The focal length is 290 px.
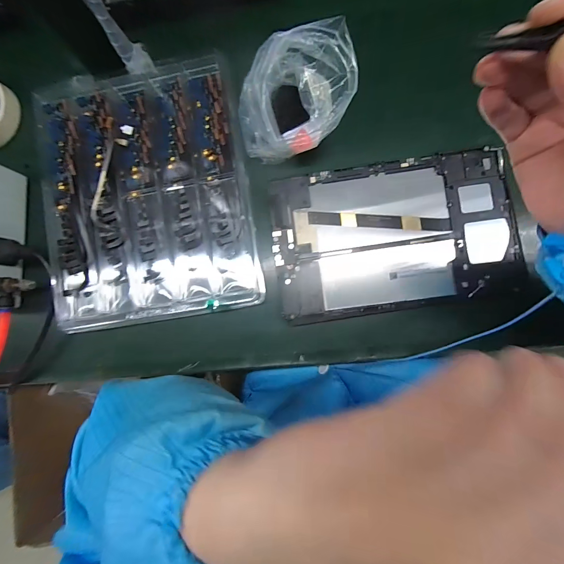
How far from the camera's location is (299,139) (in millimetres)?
298

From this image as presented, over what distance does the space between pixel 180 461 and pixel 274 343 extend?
19.2 centimetres

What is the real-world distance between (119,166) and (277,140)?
0.177 m

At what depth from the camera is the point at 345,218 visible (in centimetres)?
30.4

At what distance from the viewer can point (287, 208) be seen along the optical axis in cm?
30.7

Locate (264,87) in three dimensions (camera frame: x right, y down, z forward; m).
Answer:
(-0.016, -0.179, 0.268)

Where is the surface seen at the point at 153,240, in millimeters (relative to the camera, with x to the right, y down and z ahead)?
(-140, -46, 317)

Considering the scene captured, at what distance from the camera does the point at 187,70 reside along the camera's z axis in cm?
32.1

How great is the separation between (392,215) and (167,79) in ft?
0.964

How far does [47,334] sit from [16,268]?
0.289 feet

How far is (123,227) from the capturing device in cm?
31.6

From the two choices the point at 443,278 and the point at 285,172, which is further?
the point at 285,172

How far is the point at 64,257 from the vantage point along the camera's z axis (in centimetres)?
31.9

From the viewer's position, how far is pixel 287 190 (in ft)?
1.009

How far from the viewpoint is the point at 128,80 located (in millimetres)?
330

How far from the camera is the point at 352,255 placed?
30.1cm

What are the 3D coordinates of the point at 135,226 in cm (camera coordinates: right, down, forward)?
(-16.0, -6.0, 31.8)

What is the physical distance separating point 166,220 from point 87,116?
14.9 centimetres

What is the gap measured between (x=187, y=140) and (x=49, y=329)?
25.8 centimetres
